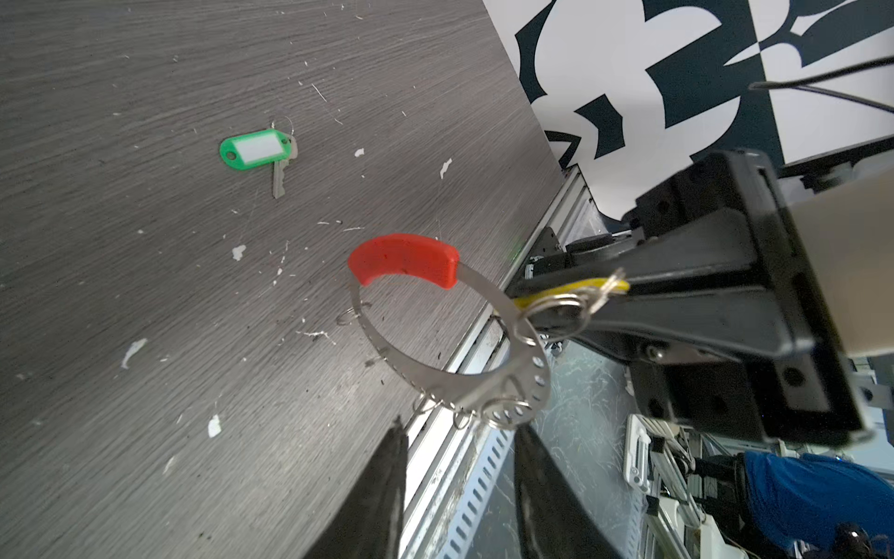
Measured horizontally, which side edge of the photo is a longer distance from the small metal key seen at column 281, row 164: left or right?
Right
Would a gripper nudging the small metal key seen at column 281, row 164 straight to the image's closest side edge push it left or right?
Left
